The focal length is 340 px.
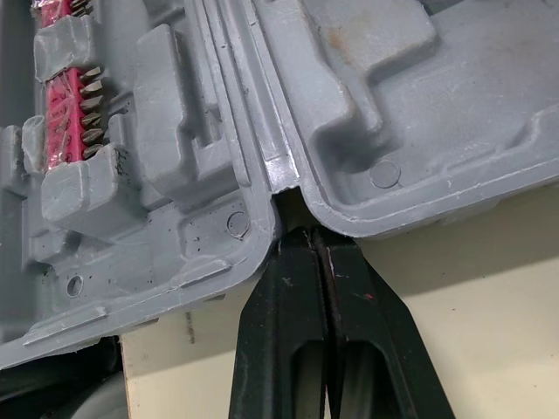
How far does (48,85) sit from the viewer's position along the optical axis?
0.145 m

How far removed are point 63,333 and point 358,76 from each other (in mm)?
116

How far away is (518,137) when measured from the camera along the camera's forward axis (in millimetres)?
80

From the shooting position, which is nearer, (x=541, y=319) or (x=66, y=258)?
(x=541, y=319)

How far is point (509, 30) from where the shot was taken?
9.4 cm

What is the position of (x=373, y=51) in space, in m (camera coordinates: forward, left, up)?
(0.102, -0.028, 0.047)

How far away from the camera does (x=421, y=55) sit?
0.328 feet

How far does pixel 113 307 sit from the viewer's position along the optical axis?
3.80 inches

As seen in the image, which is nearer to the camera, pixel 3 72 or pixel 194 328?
pixel 194 328

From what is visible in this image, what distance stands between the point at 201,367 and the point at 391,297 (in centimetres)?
7.1

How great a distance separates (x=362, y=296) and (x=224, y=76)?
0.077m

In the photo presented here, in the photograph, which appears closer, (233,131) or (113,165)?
(233,131)

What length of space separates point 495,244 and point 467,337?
2.5 centimetres

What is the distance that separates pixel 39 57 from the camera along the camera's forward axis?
15.2 cm

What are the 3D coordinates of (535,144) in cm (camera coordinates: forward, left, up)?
(6.9, -5.2, 1.3)

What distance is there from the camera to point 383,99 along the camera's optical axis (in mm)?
100

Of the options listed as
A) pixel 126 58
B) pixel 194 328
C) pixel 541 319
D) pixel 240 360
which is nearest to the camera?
pixel 240 360

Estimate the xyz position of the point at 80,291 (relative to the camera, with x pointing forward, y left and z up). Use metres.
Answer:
(0.127, 0.076, -0.031)

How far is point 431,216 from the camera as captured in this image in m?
0.075

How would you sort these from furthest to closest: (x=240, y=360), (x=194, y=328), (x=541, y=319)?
(x=194, y=328) > (x=541, y=319) > (x=240, y=360)

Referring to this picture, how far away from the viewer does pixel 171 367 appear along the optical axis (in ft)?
0.368

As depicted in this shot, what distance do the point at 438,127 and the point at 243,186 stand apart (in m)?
0.057

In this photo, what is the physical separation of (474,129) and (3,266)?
16.9 cm
